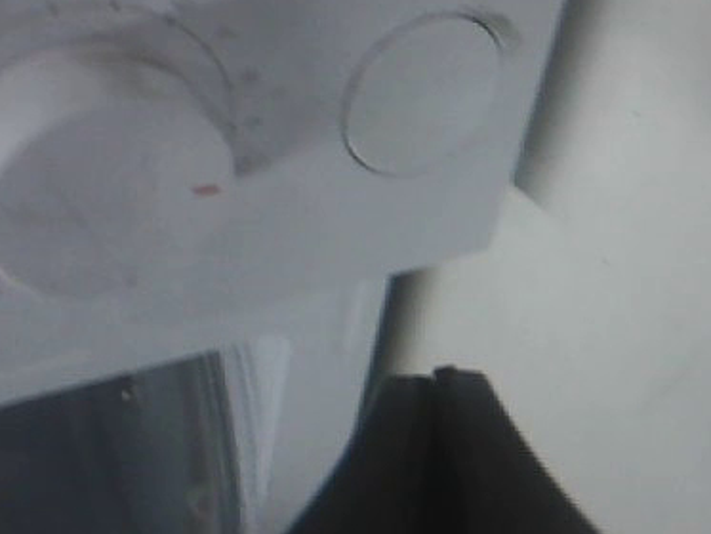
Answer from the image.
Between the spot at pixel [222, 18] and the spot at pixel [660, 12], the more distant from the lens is the spot at pixel [660, 12].
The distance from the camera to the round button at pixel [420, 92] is 177 millimetres.
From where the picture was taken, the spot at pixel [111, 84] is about 134 millimetres away.
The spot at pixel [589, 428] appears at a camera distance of 227 millimetres.
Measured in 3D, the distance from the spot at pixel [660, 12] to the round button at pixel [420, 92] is 52 millimetres.
